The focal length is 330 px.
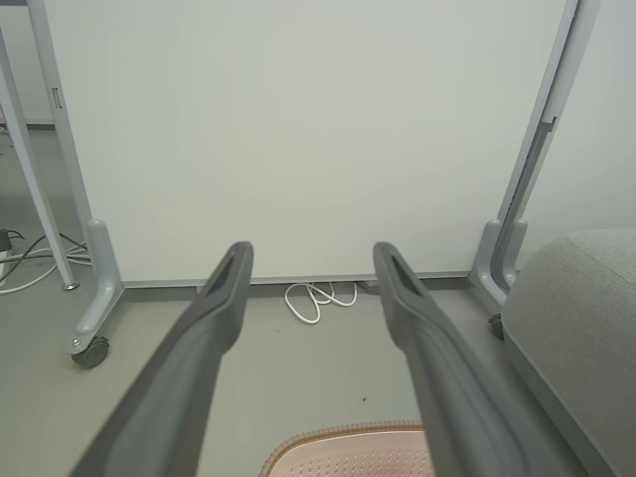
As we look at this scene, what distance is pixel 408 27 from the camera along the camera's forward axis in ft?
1.896

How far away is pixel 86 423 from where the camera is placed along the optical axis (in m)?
0.558

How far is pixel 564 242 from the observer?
55.0cm

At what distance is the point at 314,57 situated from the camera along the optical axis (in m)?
0.588

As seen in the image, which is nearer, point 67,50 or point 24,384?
point 67,50

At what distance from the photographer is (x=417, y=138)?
687 millimetres

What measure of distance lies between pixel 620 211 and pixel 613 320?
631mm

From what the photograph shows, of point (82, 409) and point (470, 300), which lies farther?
point (470, 300)

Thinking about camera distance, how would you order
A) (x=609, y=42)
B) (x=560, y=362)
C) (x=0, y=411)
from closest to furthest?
(x=560, y=362)
(x=0, y=411)
(x=609, y=42)

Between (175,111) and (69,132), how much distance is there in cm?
20.5

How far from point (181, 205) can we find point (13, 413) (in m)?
0.476

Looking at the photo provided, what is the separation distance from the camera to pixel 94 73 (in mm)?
559

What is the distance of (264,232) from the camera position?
755 millimetres

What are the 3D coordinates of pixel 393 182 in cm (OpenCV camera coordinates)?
(17.4, -12.9, 73.1)

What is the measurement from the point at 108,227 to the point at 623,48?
1.178 metres

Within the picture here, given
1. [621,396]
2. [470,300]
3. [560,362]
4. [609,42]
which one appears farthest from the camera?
[470,300]

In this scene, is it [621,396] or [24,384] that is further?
[24,384]

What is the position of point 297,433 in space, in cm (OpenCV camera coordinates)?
(-3.6, 33.8, 56.3)

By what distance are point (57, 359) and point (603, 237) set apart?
106.0cm

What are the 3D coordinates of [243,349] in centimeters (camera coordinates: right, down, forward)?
(-16.3, 24.4, 71.8)

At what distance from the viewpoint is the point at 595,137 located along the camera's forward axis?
72.8cm

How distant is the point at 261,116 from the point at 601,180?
0.863 meters

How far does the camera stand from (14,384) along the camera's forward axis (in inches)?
23.98
